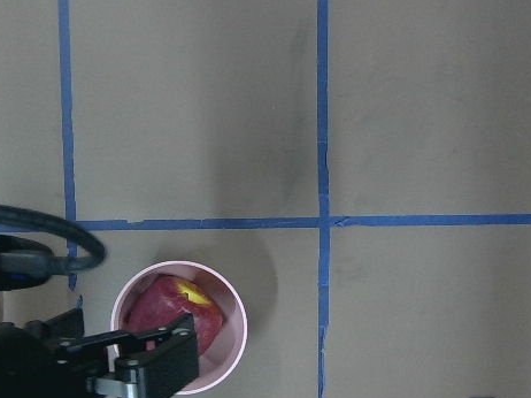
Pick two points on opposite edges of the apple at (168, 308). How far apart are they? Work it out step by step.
Physical size ≈ 8.0 cm
Endpoints: (138, 298), (219, 326)
Size in pixels = √((219 − 138)² + (326 − 298)²) = 86 px
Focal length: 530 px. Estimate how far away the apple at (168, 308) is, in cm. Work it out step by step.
Depth = focal length × physical size / size in pixels = 530 × 8.0 / 86 = 49.3 cm
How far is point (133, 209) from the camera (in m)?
0.513
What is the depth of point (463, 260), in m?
0.514
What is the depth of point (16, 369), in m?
0.233
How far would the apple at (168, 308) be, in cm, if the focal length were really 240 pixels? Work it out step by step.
Depth = focal length × physical size / size in pixels = 240 × 8.0 / 86 = 22.3 cm
